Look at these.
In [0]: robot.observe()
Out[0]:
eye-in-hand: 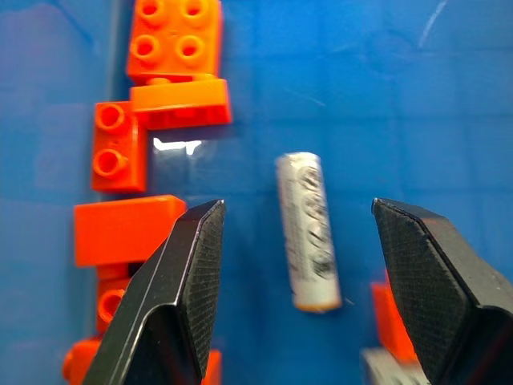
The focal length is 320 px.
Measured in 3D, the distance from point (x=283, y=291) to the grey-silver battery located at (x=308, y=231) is 27 millimetres.
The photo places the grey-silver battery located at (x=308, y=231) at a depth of 106 millimetres.
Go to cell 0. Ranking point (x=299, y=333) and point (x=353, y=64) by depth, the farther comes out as point (x=353, y=64).
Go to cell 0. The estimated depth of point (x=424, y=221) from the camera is 76 millimetres.
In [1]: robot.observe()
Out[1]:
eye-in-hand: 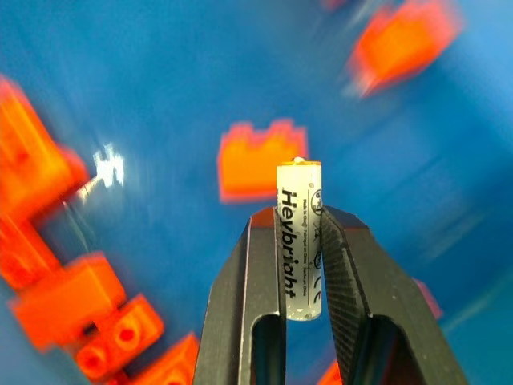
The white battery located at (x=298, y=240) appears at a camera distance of 94 millimetres.
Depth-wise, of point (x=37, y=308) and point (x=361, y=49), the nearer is point (x=37, y=308).
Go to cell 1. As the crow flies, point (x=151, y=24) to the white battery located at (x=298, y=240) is 134 millimetres.
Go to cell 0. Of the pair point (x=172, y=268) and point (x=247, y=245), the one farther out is point (x=247, y=245).
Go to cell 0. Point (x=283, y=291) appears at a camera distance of 117 millimetres.
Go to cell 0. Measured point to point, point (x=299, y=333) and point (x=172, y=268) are 67 millimetres apart.
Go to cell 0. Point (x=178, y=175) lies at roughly 128 millimetres from the camera.
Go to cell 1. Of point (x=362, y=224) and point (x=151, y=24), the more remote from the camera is point (x=151, y=24).
